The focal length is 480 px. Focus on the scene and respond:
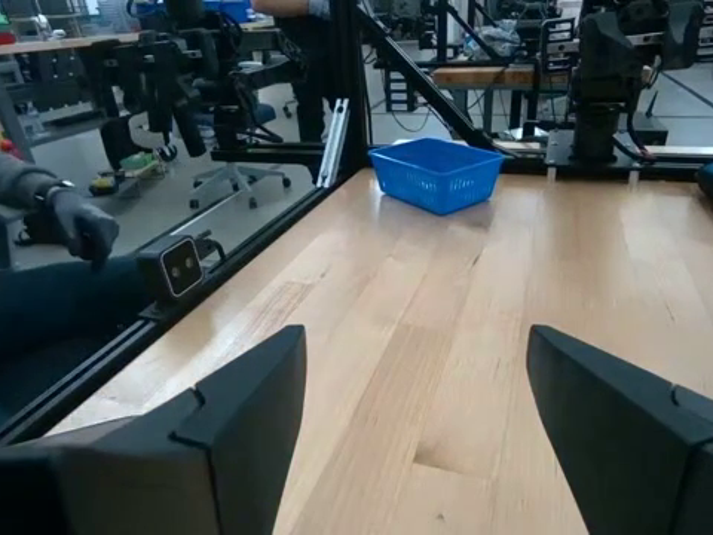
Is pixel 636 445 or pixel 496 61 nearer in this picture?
pixel 636 445

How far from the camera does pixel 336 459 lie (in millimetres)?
280

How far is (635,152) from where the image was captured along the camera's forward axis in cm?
65.2

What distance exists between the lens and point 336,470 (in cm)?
27.4

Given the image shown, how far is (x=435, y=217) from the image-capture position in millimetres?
582

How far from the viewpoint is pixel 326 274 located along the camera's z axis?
0.477 metres

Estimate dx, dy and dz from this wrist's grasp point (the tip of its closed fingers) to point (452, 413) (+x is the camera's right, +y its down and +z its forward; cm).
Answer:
(4.5, 7.4, 19.4)

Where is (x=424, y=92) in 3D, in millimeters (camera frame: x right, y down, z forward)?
(102, -261, 718)

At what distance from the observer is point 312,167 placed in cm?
82.4

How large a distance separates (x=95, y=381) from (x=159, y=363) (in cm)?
4.4

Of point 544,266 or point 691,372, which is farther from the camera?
point 544,266

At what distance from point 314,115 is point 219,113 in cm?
17.4

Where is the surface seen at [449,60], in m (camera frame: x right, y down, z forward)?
(0.417, -0.926, 2.136)

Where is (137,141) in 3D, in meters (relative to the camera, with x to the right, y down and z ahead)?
(-1.610, -0.926, 3.625)

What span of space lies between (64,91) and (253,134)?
11.247 feet

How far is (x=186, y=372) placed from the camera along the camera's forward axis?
1.186 ft

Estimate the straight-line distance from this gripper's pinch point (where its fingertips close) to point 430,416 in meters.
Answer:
0.211

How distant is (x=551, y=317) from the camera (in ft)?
1.259

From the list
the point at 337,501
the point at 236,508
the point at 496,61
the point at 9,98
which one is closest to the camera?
the point at 236,508

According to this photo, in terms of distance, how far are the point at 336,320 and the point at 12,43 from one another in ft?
11.834

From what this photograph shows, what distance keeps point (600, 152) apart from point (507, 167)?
0.129 metres

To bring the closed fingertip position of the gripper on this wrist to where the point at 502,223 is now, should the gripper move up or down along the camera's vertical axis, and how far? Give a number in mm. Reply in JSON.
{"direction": "up", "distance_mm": 69}

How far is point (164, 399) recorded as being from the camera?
1.114 ft

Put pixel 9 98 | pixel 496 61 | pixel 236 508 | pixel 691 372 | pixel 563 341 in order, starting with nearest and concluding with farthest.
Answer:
pixel 236 508, pixel 563 341, pixel 691 372, pixel 496 61, pixel 9 98

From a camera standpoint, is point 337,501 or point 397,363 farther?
point 397,363

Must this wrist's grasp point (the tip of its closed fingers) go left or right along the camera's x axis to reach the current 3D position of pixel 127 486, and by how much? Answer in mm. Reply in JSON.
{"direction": "left", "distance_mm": 36}

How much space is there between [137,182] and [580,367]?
13.010 feet
